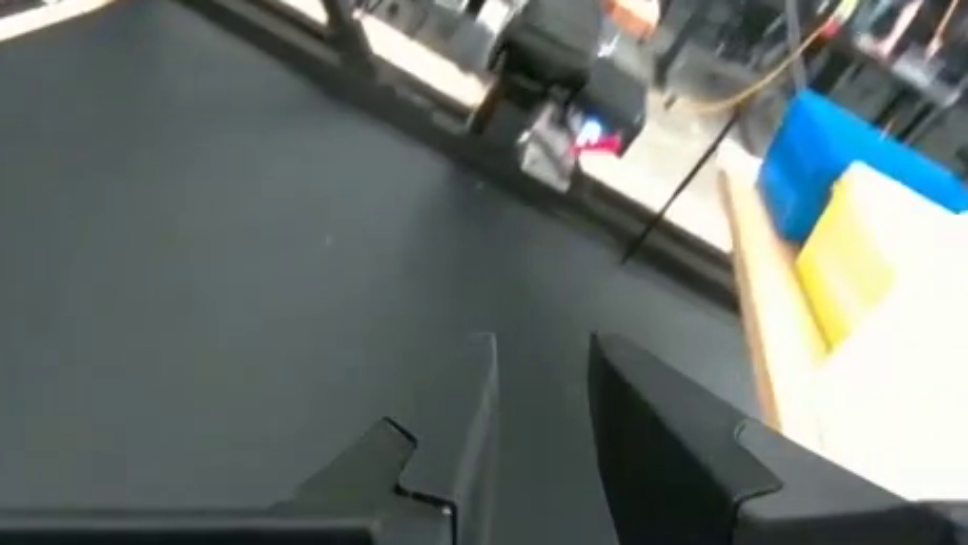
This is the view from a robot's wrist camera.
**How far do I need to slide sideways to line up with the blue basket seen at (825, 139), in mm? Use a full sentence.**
Laterally, the blue basket seen at (825, 139) lies away from the gripper tips by 208 millimetres to the right.

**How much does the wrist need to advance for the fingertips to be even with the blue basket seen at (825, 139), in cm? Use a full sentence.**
The forward offset of the blue basket seen at (825, 139) from the gripper's fingertips along the gripper's axis is 35.2 centimetres.

